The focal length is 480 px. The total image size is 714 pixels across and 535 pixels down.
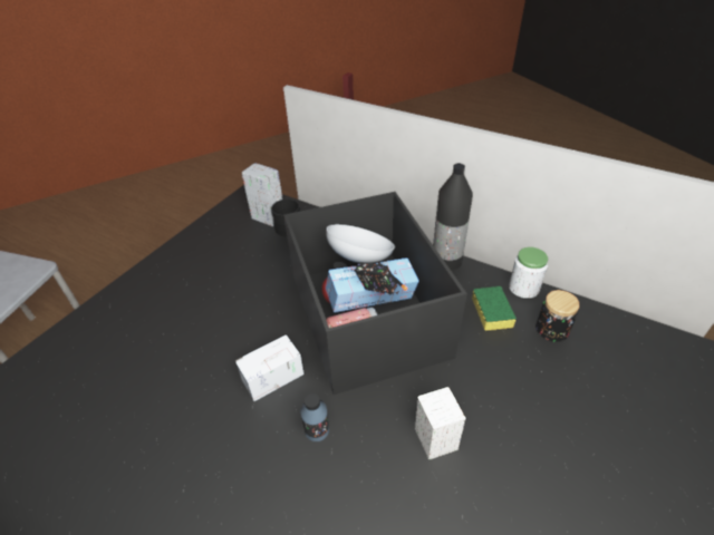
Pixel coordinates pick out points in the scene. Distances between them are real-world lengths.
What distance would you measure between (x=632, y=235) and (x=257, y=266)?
109.3cm

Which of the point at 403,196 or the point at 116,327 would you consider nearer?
the point at 116,327

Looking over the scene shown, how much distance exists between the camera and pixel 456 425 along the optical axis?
0.902 metres

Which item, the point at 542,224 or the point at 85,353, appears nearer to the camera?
the point at 85,353

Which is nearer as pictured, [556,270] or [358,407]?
[358,407]

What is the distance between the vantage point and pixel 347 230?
122.3 cm

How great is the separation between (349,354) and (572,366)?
0.529m

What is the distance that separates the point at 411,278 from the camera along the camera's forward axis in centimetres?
118.6

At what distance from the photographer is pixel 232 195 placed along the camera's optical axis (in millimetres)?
1671

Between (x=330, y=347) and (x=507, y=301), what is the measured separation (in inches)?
20.07

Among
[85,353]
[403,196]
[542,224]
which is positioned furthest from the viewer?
[403,196]

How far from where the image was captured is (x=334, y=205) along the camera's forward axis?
123.3cm

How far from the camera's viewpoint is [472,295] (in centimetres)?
127.4

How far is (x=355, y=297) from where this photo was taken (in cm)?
114.7

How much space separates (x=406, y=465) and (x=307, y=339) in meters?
0.390

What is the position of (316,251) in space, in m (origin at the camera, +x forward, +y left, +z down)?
(1.312, 0.111, -0.044)

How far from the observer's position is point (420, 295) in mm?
1257

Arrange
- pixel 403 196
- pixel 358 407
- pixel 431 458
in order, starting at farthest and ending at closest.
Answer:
pixel 403 196
pixel 358 407
pixel 431 458

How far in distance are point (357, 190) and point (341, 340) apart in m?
1.010

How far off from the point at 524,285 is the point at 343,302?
477mm

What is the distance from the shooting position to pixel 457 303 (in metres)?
1.005

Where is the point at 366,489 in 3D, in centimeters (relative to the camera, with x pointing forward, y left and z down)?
(92.4, -1.8, 42.6)

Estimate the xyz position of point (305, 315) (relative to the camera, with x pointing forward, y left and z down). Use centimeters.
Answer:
(125.4, 13.5, 12.6)
